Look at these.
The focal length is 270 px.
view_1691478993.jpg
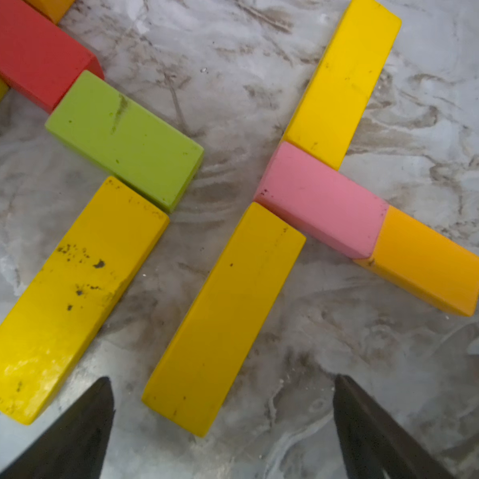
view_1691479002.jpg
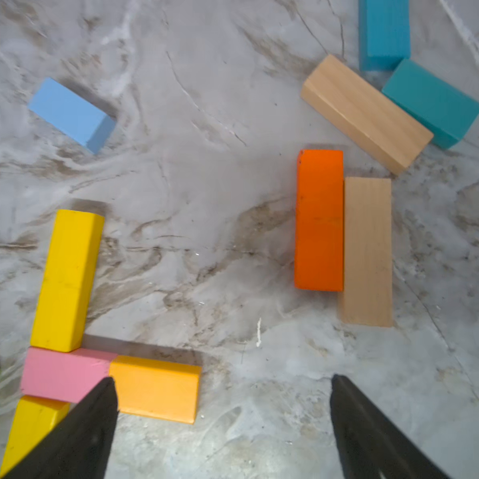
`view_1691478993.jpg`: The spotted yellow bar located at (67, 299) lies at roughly 10 cm from the camera.
